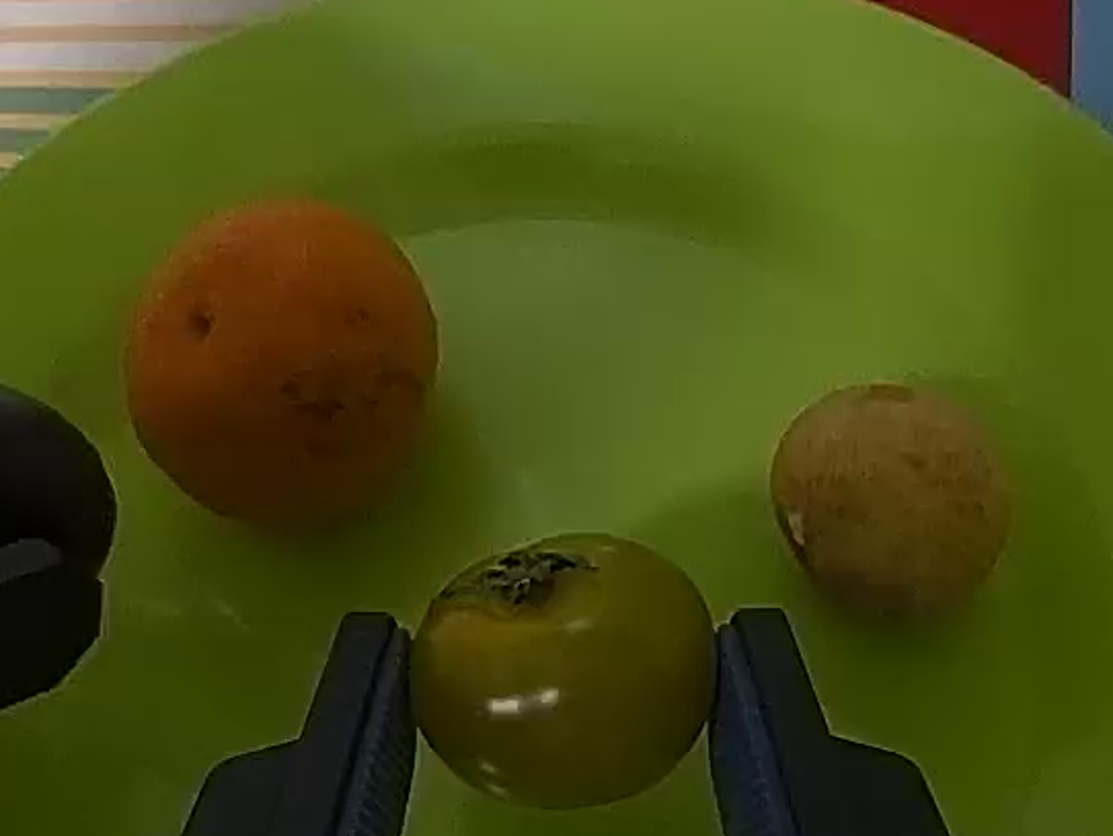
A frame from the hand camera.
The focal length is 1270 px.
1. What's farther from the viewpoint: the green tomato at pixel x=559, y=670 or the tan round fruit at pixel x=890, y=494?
the tan round fruit
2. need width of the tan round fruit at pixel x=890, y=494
roughly 2.7 cm
